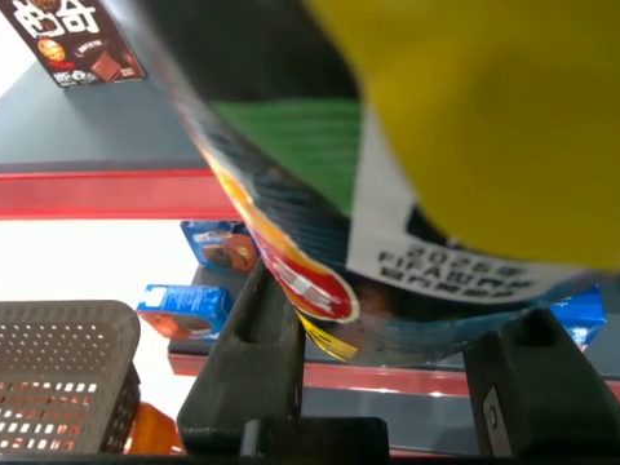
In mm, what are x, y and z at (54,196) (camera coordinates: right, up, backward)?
(-199, 28, -350)

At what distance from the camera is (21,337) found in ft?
1.128

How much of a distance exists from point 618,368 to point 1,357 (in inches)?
26.91

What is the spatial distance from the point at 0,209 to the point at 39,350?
120 mm

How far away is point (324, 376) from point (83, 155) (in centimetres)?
43.6

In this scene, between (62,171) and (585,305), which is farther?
(585,305)

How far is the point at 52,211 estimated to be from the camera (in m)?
0.359

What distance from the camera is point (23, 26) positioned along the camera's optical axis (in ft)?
1.209

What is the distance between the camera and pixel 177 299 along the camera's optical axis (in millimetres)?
624

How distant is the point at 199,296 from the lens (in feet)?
2.033

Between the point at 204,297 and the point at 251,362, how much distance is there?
561 millimetres

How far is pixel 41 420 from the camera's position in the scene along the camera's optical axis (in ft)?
1.180

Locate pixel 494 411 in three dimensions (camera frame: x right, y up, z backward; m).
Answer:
(0.035, -0.034, -0.079)

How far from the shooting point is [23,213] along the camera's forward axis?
0.367m

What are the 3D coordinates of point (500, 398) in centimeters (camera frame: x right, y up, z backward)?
(3.5, -3.1, -7.6)

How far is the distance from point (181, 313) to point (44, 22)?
37.6 centimetres

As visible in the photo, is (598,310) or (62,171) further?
(598,310)

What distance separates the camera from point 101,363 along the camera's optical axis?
34.8cm

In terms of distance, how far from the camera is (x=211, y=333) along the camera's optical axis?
2.099 ft

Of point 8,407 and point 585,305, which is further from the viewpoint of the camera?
point 585,305

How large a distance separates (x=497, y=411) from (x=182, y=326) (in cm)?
61.1
